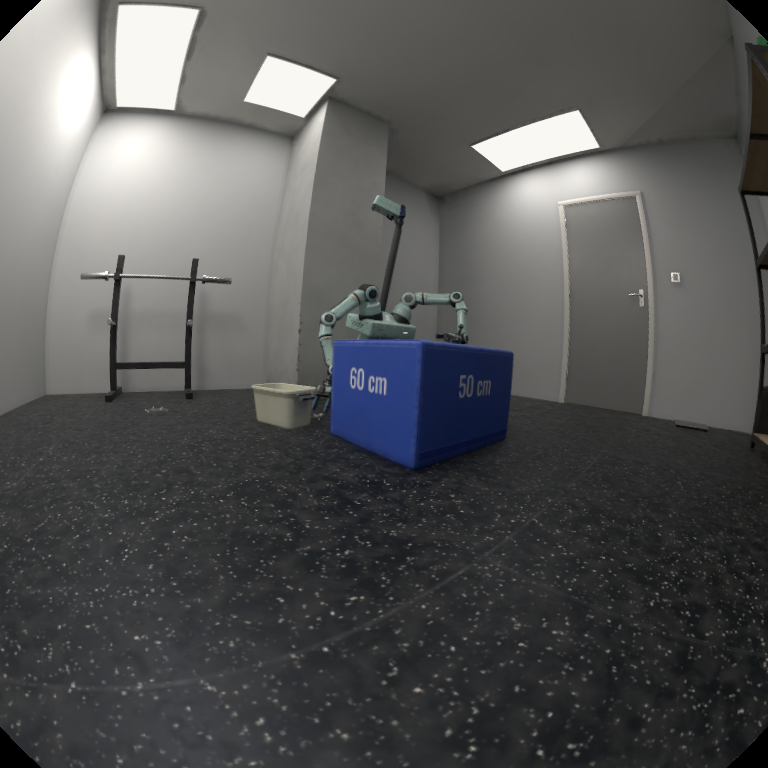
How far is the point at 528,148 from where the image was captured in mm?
2259

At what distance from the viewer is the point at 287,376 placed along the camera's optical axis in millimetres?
2199

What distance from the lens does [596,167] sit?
2.03m

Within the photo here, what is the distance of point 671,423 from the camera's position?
1645 mm

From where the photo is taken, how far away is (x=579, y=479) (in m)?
0.83

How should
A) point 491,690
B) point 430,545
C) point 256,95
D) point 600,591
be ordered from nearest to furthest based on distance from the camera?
point 491,690
point 600,591
point 430,545
point 256,95

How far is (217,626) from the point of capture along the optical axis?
27.8 centimetres

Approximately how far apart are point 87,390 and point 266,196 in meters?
2.30

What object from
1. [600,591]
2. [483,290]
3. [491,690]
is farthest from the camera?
[483,290]

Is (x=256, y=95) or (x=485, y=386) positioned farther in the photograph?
(x=256, y=95)

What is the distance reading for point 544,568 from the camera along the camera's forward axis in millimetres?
433

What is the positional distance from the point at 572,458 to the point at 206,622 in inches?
48.51

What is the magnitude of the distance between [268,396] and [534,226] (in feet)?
10.00

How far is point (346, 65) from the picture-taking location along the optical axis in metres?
1.45

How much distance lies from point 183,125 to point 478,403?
333.4cm

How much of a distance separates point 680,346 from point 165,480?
3.23m

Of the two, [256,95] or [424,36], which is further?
[256,95]

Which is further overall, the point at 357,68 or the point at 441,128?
the point at 441,128

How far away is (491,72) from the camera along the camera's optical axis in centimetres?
139.0

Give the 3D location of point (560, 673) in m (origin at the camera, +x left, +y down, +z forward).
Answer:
(-0.212, 0.348, 0.211)

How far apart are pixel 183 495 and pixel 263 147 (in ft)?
10.22

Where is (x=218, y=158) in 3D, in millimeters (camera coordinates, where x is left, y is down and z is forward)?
(1505, -2051, 2011)

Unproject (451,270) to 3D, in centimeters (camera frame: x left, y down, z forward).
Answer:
(-85.0, -142.9, 366.5)
